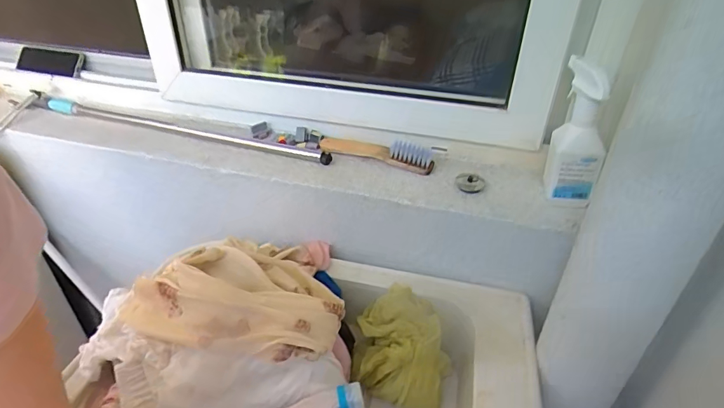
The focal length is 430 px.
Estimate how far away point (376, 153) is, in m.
0.717
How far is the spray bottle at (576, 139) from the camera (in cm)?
58.2
